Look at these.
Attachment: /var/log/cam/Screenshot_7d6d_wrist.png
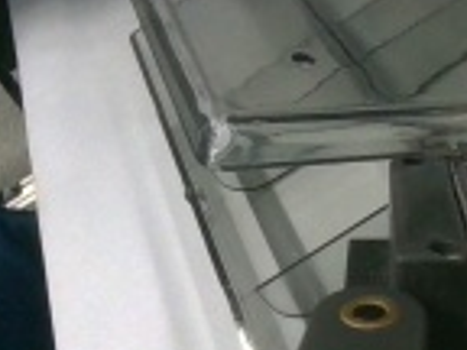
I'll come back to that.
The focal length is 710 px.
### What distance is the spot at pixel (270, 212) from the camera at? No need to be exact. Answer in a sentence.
The depth is 24 centimetres.

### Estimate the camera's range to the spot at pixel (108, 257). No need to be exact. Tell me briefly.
About 27 centimetres.

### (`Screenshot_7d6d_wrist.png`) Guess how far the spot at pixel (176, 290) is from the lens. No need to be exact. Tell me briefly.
24 centimetres.

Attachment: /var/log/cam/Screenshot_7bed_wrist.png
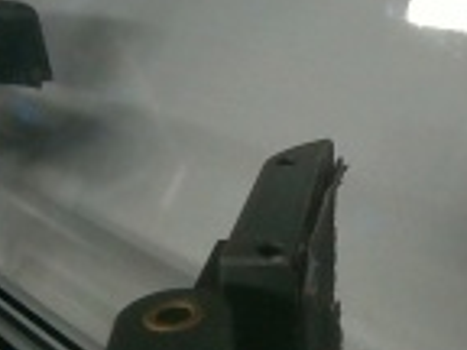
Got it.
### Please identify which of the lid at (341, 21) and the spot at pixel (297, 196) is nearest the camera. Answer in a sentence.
The spot at pixel (297, 196) is closer to the camera.

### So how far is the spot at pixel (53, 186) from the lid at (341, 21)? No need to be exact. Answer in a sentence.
I get 11 centimetres.

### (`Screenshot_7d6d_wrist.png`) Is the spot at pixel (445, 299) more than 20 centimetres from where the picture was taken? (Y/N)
N

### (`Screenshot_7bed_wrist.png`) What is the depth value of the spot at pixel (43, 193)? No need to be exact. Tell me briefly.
Around 25 centimetres.

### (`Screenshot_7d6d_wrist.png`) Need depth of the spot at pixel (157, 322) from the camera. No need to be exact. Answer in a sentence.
I'd estimate 24 centimetres.

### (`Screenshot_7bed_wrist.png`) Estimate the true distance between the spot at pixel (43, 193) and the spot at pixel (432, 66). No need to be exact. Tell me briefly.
Close to 14 centimetres.

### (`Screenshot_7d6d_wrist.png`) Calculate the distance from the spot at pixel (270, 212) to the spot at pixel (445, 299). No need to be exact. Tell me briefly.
Estimated: 16 centimetres.

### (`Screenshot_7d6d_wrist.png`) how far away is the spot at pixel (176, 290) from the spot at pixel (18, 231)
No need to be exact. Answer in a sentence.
It comes to 13 centimetres.

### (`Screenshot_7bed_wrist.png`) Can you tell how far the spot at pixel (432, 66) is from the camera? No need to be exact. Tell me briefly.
16 centimetres from the camera.

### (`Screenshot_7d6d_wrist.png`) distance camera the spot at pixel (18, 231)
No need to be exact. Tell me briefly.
Close to 35 centimetres.

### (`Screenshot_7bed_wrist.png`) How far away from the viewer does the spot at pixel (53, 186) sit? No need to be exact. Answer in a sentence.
Its depth is about 24 centimetres.

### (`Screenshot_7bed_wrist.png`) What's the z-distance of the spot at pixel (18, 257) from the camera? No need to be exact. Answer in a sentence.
The camera is 24 centimetres from the spot at pixel (18, 257).

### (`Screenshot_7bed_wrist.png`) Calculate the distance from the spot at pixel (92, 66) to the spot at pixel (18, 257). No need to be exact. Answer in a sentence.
That's roughly 7 centimetres.

